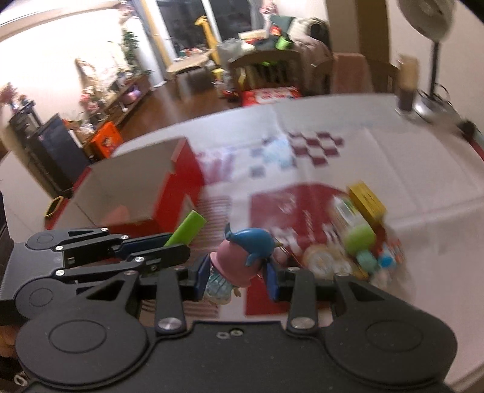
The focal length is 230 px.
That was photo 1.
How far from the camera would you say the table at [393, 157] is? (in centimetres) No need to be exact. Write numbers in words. Thirty-eight centimetres.
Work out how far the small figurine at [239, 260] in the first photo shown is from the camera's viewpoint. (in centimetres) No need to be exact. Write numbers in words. Thirteen centimetres.
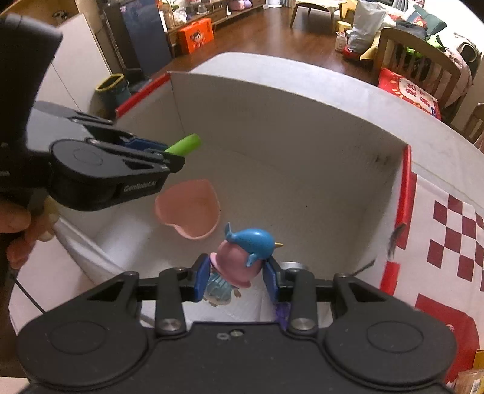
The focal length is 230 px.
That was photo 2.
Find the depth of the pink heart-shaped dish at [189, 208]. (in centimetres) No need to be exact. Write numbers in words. Twenty-five centimetres.
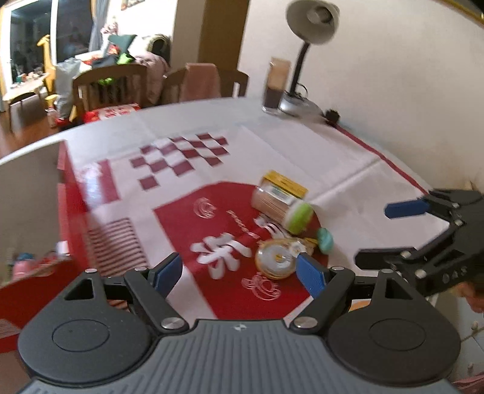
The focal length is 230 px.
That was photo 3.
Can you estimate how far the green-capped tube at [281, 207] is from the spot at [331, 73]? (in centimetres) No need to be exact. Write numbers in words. Seventy-eight centimetres.
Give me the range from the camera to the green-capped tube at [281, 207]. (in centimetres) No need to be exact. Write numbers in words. Thirty centimetres.
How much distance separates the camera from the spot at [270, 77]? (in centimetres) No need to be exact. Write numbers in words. Fifty-nine centimetres.
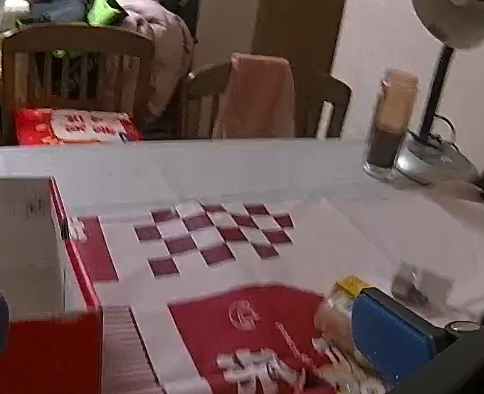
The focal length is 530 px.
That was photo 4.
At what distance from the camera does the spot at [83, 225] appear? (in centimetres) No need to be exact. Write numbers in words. Sixty-two centimetres.
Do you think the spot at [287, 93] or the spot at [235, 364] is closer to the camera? The spot at [235, 364].
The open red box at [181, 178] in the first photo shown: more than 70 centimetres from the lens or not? No.
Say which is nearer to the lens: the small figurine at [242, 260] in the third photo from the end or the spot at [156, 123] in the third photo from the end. The small figurine at [242, 260] in the third photo from the end.
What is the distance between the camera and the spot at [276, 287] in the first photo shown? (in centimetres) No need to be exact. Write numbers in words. Ten centimetres.
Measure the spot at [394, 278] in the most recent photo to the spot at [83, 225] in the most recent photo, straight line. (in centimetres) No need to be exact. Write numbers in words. Thirty-seven centimetres.
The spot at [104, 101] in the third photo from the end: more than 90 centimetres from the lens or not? Yes.
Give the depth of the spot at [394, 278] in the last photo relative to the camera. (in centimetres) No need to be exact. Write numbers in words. Fifty-nine centimetres.
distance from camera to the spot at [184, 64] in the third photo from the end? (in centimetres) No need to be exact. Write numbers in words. One hundred eighty-nine centimetres.
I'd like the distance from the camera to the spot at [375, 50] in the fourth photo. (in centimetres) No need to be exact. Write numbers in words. One hundred thirty-six centimetres.
